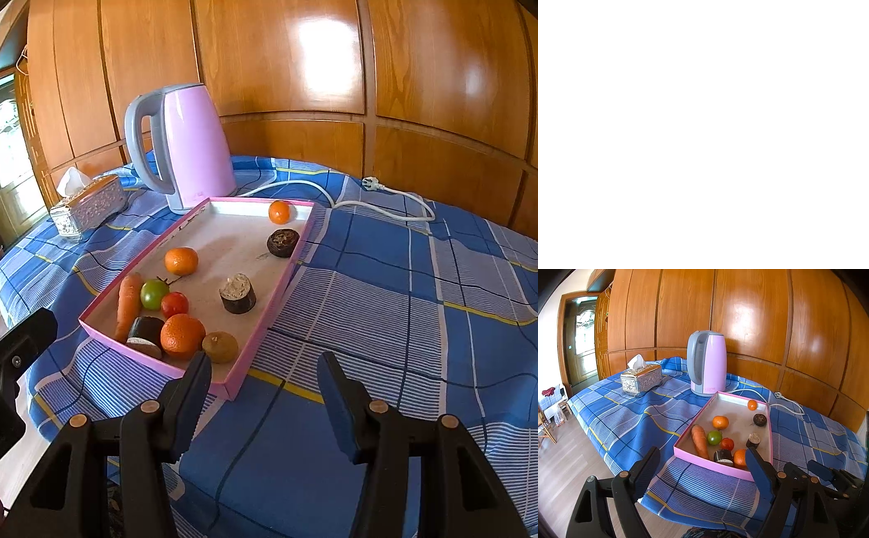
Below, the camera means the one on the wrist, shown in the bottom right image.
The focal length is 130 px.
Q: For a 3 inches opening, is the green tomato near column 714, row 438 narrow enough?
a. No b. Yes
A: b
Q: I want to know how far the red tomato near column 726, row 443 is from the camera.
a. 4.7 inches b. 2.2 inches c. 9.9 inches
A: c
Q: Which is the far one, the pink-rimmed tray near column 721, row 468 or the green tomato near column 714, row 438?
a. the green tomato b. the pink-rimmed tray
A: a
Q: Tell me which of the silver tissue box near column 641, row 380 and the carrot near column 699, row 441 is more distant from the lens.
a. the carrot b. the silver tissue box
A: b
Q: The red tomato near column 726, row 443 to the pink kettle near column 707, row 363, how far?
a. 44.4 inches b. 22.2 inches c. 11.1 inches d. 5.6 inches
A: c
